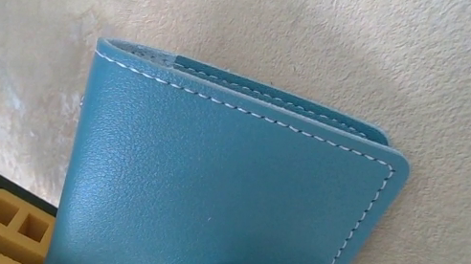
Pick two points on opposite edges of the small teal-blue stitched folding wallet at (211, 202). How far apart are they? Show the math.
Actual size ≈ 7.4 cm
Edges: (69, 165), (363, 243)
Size in pixels = √((363 - 69)² + (243 - 165)²) = 304 px
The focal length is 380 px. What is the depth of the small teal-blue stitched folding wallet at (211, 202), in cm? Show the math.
Depth = focal length × actual size / size in pixels = 380 × 7.4 / 304 = 9.2 cm
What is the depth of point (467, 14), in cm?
7.5
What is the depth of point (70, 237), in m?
0.100
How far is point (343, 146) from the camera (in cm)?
8.1
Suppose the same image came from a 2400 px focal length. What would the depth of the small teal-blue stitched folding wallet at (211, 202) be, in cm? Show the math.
Depth = focal length × actual size / size in pixels = 2400 × 7.4 / 304 = 58.4 cm
